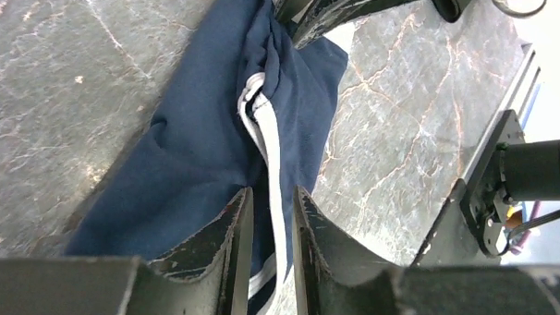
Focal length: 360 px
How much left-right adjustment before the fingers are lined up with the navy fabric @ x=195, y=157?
33 mm left

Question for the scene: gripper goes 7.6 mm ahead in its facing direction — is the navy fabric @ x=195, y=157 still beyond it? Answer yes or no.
Yes

